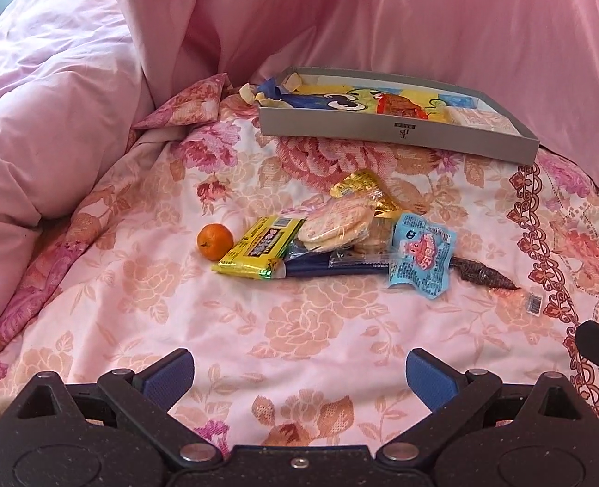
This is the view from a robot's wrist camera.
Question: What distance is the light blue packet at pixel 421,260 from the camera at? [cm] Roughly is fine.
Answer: 31 cm

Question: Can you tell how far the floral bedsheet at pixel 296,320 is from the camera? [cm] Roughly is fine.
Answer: 29 cm

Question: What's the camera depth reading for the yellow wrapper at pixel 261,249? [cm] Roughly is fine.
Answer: 32 cm

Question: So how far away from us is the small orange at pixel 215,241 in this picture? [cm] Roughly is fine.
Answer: 32 cm

